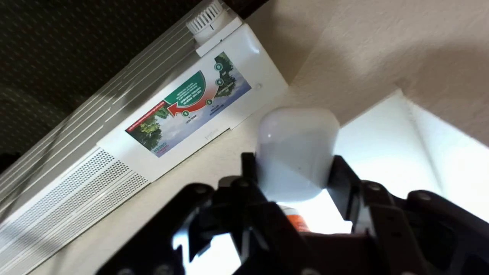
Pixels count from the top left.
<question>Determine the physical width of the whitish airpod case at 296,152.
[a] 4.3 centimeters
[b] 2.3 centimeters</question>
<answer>[a]</answer>
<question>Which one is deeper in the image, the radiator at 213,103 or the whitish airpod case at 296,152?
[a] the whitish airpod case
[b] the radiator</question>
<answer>[b]</answer>
